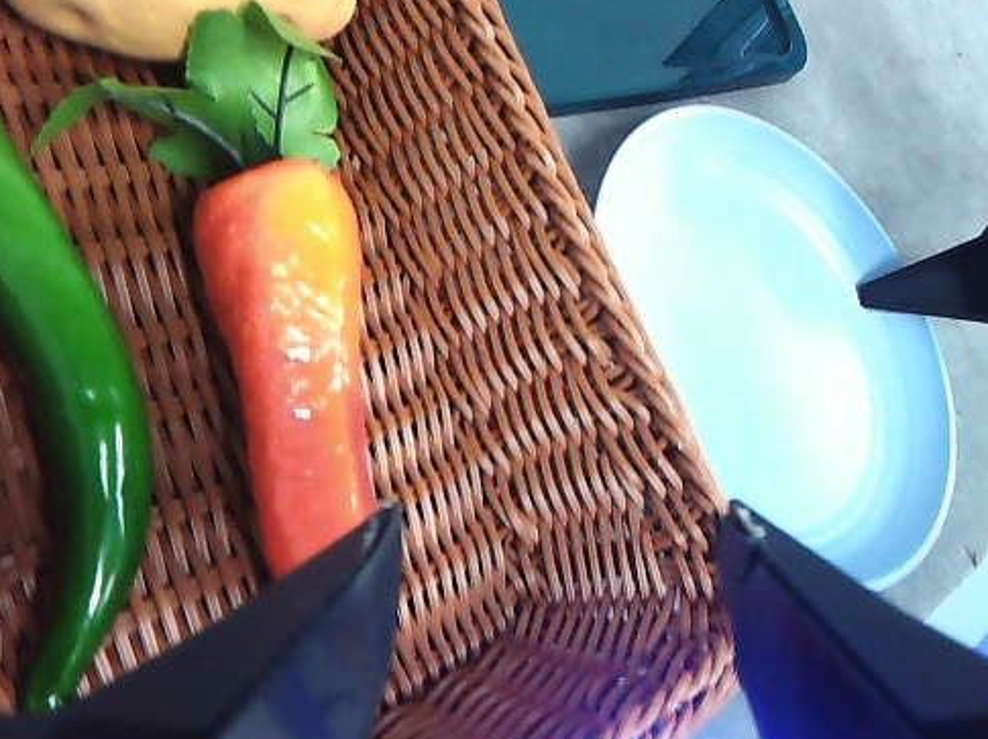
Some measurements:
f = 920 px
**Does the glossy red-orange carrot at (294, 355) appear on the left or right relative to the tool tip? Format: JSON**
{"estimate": "left"}

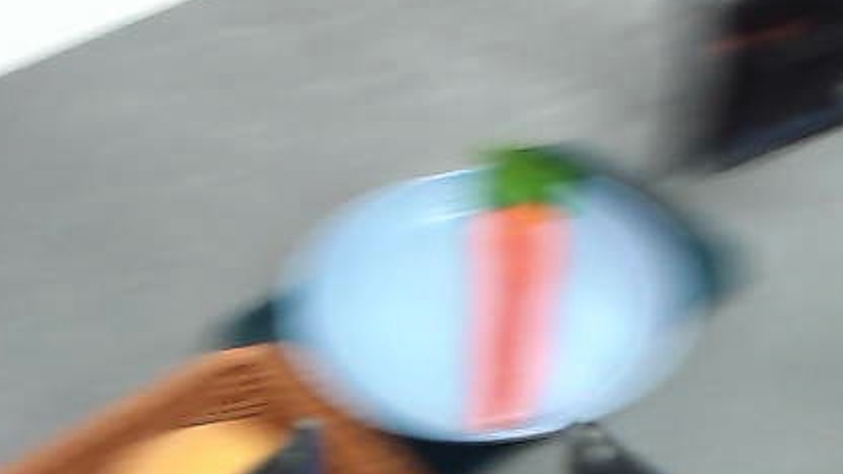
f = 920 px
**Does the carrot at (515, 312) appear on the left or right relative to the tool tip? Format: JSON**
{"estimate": "right"}

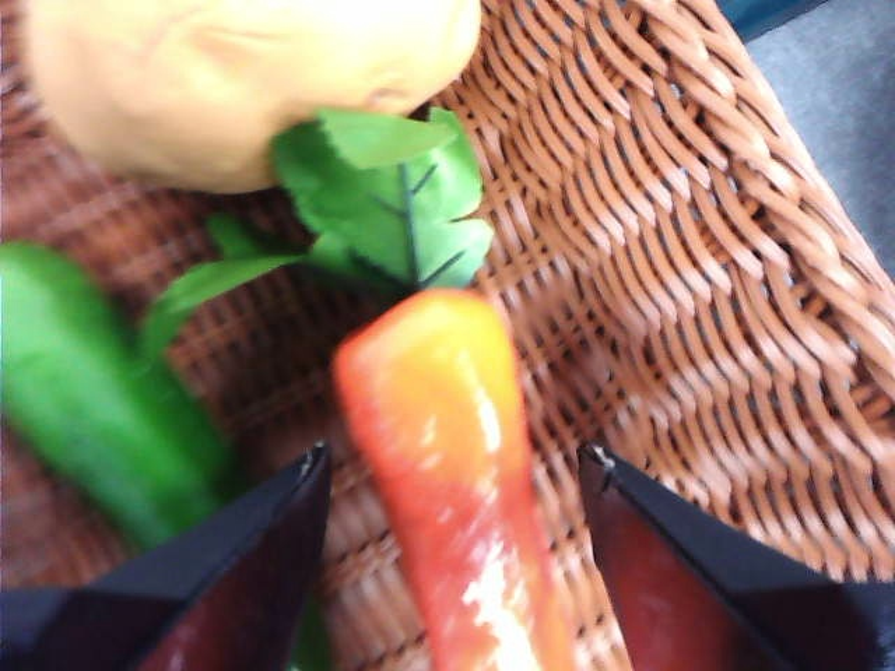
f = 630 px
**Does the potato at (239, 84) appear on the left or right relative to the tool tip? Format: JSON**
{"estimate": "left"}

